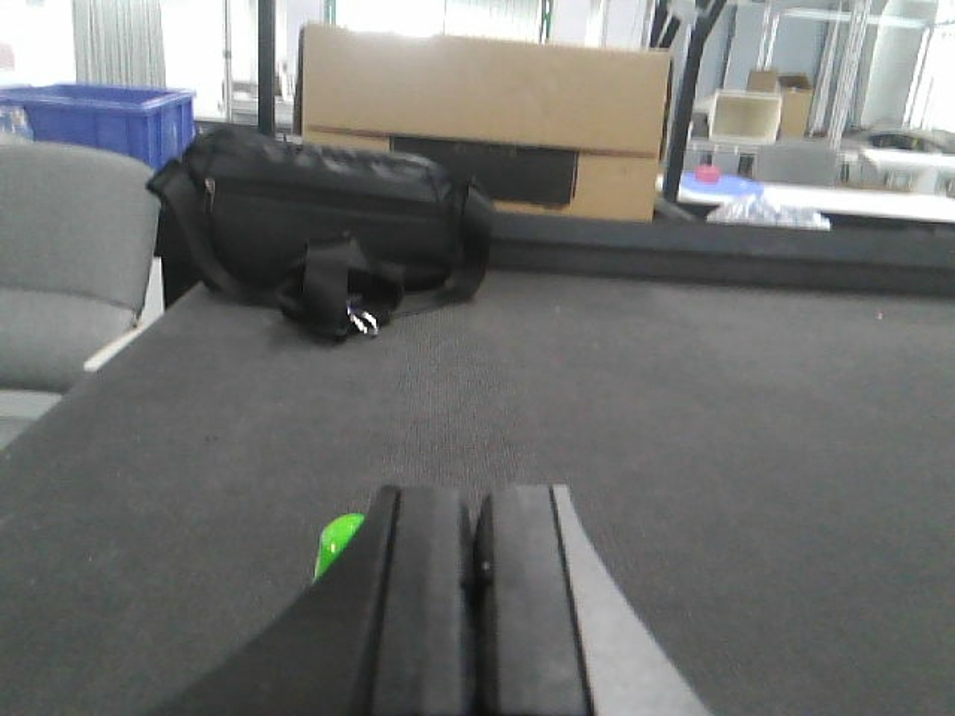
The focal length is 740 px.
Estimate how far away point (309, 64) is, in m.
0.891
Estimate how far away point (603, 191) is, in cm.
93.4
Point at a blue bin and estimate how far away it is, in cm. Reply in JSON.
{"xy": [146, 126], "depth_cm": 138.0}
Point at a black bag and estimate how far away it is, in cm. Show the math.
Location: (349, 224)
Edge pixels: (169, 214), (485, 263)
Apparent span = sqrt((485 - 169)^2 + (263 - 214)^2) = 320 px
Real span: about 32.6 cm
Distance from the camera = focal length * real span / apparent span = 740 * 32.6 / 320 = 75.4 cm
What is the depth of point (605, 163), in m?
0.925
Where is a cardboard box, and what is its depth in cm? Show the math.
Location: (555, 126)
Edge pixels: (302, 108), (659, 137)
Apparent span = sqrt((659 - 302)^2 + (137 - 108)^2) = 358 px
Real span: about 44.2 cm
Distance from the camera = focal length * real span / apparent span = 740 * 44.2 / 358 = 91.4 cm
